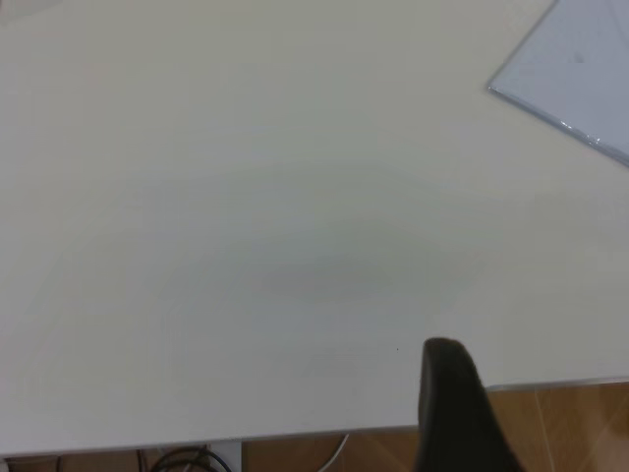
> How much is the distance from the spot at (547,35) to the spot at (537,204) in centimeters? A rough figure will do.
19 cm
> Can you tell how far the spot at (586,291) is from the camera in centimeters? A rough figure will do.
50 cm
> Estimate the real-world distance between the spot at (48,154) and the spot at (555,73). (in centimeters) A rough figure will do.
49 cm
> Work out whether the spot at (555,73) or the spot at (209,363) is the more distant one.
the spot at (555,73)
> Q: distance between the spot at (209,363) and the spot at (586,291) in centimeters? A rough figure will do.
31 cm
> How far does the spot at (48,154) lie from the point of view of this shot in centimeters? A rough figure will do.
56 cm
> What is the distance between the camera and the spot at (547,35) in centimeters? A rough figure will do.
61 cm
